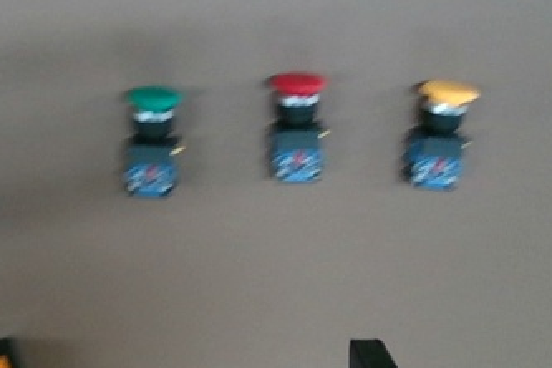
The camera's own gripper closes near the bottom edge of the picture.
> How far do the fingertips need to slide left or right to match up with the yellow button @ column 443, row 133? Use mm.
Close to 197 millimetres to the right.
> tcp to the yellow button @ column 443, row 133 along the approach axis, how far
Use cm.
About 32.4 centimetres, forward only.
